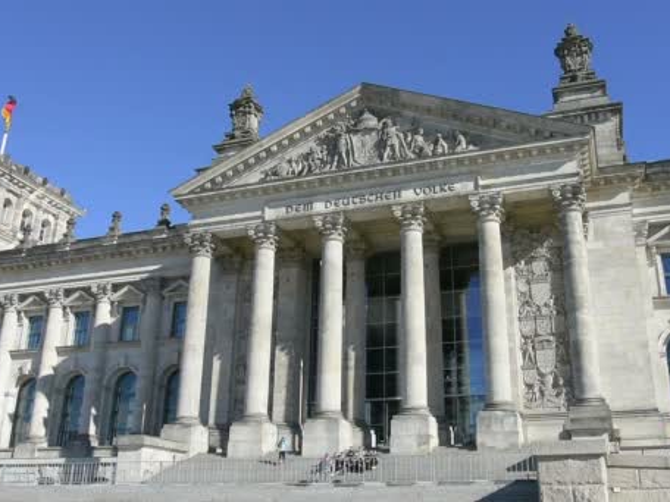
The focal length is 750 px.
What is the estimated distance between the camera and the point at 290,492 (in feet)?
70.7

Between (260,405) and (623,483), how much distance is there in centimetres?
1741

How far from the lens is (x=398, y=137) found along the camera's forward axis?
31.9 metres

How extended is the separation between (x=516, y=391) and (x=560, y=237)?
6.61m

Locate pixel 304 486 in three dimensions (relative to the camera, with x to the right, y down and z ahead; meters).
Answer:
(-0.90, 7.06, 22.55)

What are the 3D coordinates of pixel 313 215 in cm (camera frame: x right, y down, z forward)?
(-89, -153, 3191)

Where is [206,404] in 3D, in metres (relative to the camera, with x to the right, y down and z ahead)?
(-5.74, 6.87, 33.96)

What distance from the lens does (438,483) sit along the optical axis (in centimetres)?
2118

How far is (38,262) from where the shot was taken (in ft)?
143

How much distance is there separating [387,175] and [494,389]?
9.91 meters

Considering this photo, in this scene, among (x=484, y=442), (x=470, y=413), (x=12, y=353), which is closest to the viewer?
(x=484, y=442)

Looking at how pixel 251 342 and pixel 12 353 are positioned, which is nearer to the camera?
pixel 251 342

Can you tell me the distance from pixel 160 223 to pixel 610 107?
24240 mm

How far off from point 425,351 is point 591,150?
10414 millimetres

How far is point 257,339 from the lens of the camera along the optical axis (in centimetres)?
3114

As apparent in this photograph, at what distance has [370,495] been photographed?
20.3 meters

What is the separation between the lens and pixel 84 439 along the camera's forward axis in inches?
1501

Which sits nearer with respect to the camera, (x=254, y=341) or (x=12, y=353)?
(x=254, y=341)

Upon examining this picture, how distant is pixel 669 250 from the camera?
30.9 meters

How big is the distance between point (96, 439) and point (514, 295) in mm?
22341

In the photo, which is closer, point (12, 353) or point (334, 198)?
point (334, 198)

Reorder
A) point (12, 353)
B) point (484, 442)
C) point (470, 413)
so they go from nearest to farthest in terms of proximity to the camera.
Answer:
point (484, 442) < point (470, 413) < point (12, 353)

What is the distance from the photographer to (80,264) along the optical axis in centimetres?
4294
